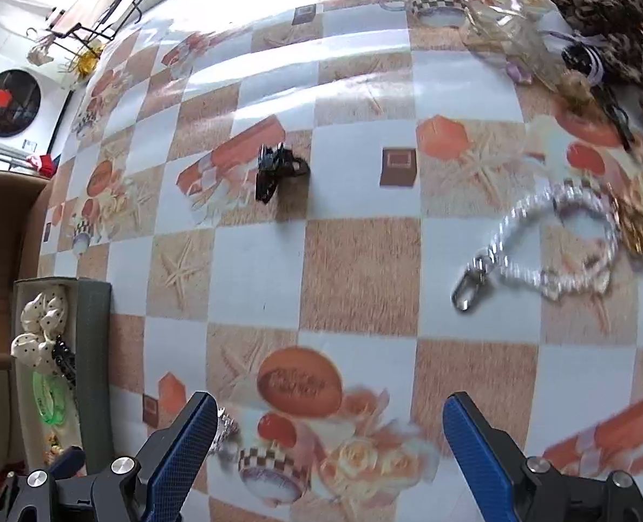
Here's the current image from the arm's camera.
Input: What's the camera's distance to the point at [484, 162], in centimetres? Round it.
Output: Somewhere near 17 centimetres.
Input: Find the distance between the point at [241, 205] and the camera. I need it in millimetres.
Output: 214 millimetres.
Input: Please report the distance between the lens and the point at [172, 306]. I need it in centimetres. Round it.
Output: Estimated at 22 centimetres.
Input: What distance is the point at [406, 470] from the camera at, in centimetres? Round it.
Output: Looks like 15 centimetres.
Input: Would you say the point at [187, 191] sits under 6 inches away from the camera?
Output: no
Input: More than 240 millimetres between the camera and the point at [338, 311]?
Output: no
